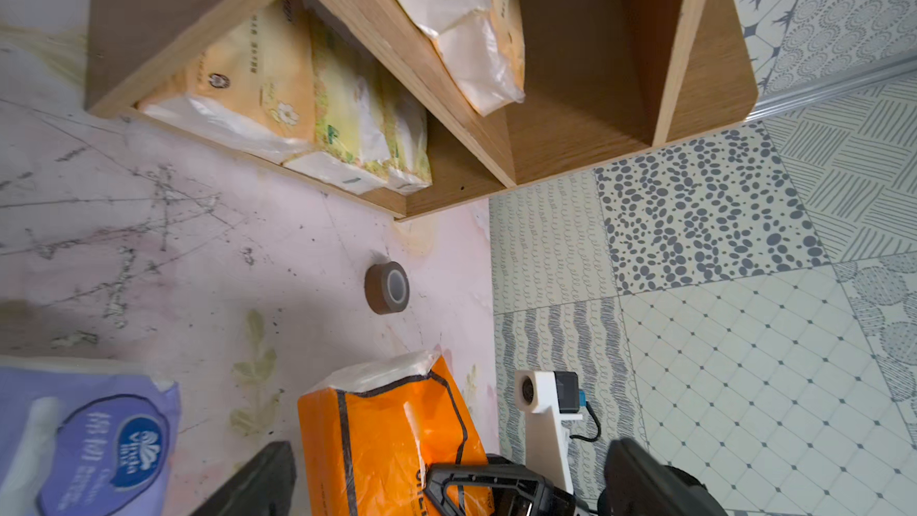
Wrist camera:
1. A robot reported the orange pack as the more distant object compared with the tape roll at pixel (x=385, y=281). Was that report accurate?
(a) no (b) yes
a
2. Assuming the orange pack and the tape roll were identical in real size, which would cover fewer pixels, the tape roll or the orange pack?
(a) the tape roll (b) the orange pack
a
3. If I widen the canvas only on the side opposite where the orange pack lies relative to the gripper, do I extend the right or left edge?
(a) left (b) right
b
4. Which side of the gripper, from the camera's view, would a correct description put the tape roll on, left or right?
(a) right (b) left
b
